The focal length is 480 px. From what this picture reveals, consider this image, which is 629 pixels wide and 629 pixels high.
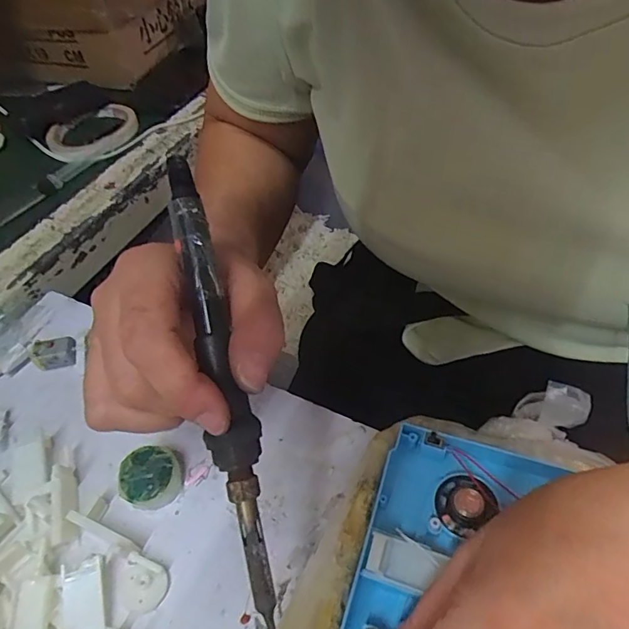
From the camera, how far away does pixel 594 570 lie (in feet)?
0.42

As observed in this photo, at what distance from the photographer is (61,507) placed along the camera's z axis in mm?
263

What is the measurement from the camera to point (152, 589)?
0.798 feet

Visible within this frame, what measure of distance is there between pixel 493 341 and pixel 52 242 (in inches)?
14.31

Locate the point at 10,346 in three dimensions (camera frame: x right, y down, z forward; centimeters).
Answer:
(-22.1, 2.3, 35.0)

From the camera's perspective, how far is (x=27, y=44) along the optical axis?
0.56m

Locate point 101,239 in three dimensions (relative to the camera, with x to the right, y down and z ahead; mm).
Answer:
(-194, -68, 440)

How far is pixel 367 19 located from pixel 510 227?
0.394 feet

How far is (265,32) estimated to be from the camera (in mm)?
286

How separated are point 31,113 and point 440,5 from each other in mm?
529

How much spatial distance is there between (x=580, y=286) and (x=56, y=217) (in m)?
0.42

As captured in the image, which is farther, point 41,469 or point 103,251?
point 103,251

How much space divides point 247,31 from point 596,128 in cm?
20.9

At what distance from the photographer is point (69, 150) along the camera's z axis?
0.51 meters

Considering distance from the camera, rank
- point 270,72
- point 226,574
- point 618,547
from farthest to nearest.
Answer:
point 270,72, point 226,574, point 618,547

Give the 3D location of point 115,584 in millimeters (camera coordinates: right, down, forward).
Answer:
(-103, 140, 250)

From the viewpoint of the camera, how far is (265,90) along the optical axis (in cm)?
33.0

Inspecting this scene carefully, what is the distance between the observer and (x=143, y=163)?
1.546 feet

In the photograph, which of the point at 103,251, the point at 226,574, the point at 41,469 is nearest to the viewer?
the point at 226,574

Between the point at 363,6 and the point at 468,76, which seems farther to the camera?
the point at 363,6

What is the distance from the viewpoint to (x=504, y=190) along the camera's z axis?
21.7 cm

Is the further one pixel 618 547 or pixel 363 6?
pixel 363 6

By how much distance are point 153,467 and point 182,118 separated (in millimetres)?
391
